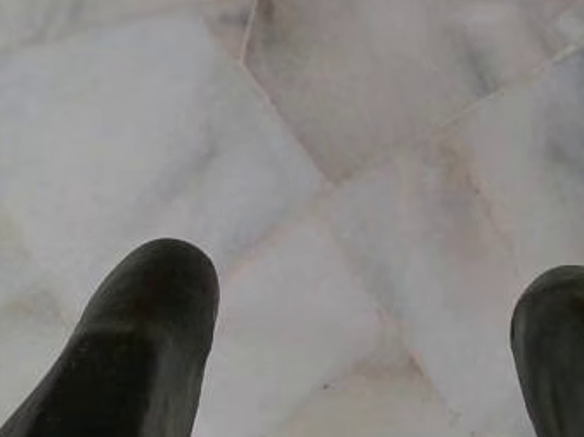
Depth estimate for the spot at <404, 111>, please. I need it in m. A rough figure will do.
Somewhere near 0.76 m.
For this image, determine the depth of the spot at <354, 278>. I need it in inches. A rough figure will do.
Estimated at 28 in.
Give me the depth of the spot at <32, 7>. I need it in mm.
It's roughly 811 mm from the lens.
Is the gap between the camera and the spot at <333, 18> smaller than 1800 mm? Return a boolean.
True
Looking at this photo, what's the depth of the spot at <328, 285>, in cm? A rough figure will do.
The depth is 70 cm.
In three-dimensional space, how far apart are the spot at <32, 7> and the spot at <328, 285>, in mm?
approx 459 mm
